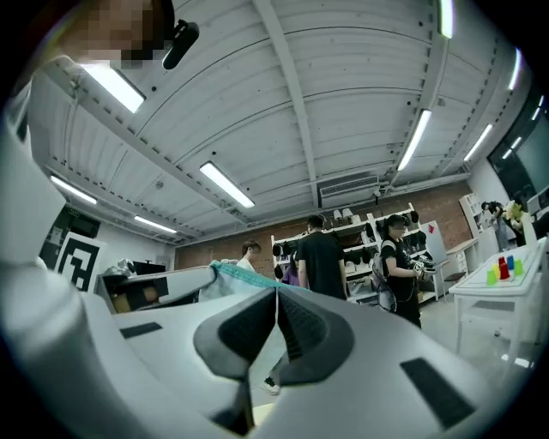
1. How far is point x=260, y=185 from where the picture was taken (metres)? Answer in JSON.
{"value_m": 2.54}
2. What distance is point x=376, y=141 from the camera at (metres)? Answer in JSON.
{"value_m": 1.67}
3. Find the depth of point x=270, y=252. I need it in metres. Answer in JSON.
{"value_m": 3.26}
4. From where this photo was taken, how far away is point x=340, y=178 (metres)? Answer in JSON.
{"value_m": 2.39}
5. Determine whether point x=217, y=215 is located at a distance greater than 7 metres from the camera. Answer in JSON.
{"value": false}
